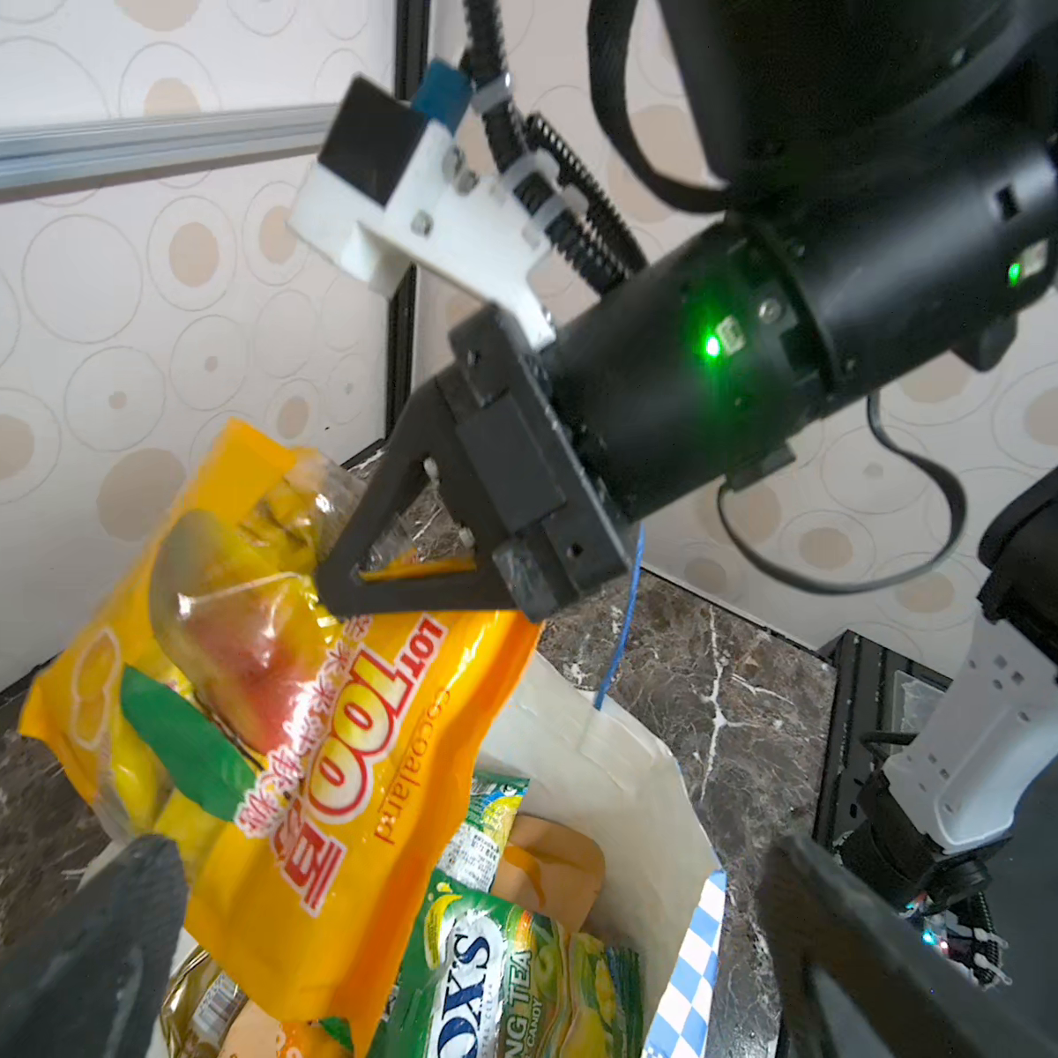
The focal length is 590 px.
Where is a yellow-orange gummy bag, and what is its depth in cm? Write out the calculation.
Pixel: (248, 725)
Edge pixels: (112, 595), (445, 847)
Size in the image = √((445 − 112)² + (847 − 595)²) = 418 px
Real size ≈ 14.2 cm
Depth = focal length × real size ÷ size in the image = 590 × 14.2 ÷ 418 = 20.0 cm
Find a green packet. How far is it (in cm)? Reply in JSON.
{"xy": [512, 986], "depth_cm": 30.7}
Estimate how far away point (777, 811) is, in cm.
58.1
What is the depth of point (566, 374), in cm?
15.2
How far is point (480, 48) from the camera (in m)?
0.161
